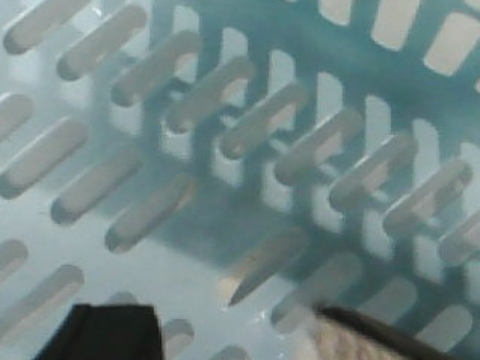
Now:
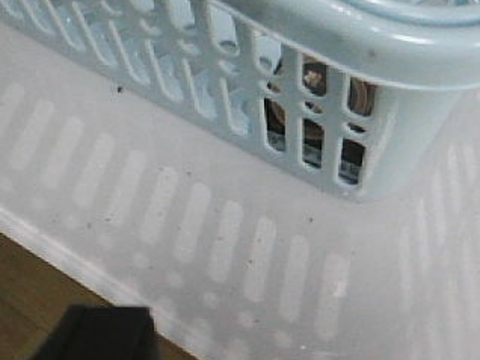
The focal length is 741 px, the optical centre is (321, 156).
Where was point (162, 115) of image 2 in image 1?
out of view
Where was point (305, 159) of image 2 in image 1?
out of view
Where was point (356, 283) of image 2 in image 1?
out of view
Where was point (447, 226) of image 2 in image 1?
out of view
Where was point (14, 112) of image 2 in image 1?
out of view
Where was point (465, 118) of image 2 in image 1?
out of view
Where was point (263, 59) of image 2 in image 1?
out of view
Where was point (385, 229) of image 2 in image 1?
out of view
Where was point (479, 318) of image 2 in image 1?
out of view
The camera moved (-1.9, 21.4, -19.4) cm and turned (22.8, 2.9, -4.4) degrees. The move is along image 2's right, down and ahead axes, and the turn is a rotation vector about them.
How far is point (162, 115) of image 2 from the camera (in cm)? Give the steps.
Same point in image 1: out of view, so can't triangulate
Depth ~ 39.7 cm
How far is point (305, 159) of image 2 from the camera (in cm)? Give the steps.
Same point in image 1: out of view, so can't triangulate
Depth ~ 37.7 cm
